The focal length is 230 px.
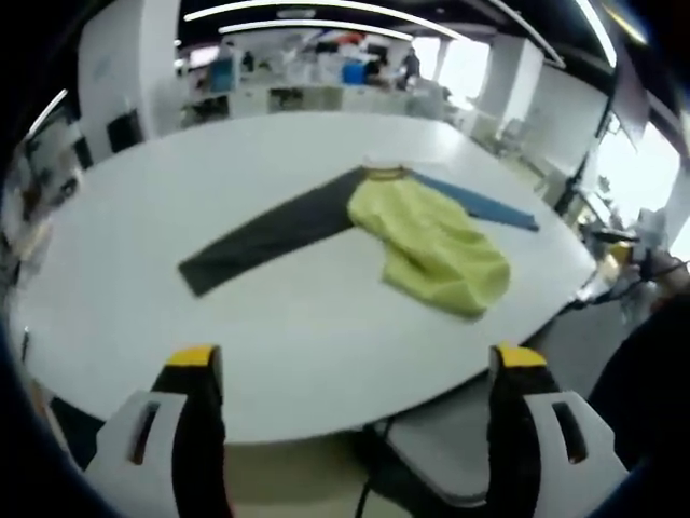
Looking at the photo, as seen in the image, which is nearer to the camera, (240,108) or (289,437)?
(289,437)

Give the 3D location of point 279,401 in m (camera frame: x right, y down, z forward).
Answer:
(-0.085, 0.172, 0.216)

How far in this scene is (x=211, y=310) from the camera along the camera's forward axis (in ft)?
0.907

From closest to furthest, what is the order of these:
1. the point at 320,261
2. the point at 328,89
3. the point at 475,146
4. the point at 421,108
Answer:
the point at 320,261 < the point at 475,146 < the point at 421,108 < the point at 328,89

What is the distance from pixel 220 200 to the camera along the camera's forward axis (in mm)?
436

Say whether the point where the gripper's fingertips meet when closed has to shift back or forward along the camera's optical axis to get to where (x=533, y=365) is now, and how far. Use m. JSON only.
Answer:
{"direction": "back", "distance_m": 0.054}

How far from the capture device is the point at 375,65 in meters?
2.854

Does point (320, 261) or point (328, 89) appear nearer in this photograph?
point (320, 261)

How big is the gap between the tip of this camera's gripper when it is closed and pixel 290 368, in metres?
0.168

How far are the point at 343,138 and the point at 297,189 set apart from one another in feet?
1.193

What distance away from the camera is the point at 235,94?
1589mm

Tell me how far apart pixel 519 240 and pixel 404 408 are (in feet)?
1.641

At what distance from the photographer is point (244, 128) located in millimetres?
747

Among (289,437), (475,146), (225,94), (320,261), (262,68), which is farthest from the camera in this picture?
(262,68)

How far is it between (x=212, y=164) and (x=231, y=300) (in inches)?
18.52

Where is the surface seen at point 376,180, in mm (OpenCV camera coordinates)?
(58, -179, 545)

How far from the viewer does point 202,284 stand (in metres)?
0.299

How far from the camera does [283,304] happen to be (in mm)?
302

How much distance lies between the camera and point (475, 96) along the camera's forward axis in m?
3.504

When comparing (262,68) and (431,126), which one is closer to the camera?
(431,126)

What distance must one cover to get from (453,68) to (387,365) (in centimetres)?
578.7

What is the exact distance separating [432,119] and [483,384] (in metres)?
2.607

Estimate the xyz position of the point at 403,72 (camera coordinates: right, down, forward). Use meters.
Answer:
(1.000, -3.571, 3.429)

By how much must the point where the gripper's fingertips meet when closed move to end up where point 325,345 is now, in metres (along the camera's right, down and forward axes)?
(-0.033, 0.066, 0.148)

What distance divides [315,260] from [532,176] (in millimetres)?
4319

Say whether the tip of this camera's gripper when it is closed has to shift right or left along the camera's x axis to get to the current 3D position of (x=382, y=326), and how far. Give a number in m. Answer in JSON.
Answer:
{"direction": "right", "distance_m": 0.042}

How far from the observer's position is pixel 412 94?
2150mm
